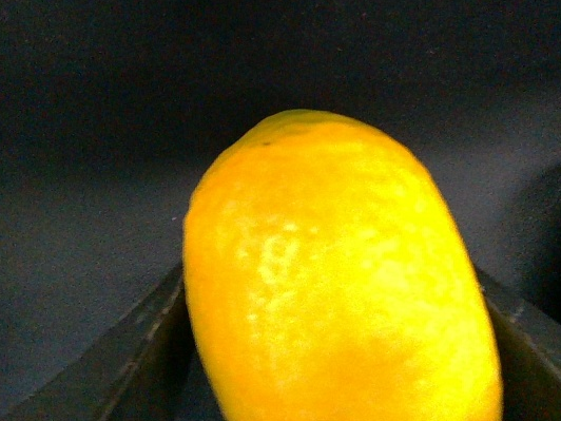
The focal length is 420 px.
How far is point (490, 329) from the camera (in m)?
0.078
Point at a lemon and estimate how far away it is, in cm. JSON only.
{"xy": [340, 276], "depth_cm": 6.3}
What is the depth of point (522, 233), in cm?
12.4
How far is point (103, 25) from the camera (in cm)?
13.1
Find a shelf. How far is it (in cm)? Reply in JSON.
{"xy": [267, 22], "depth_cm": 13.2}
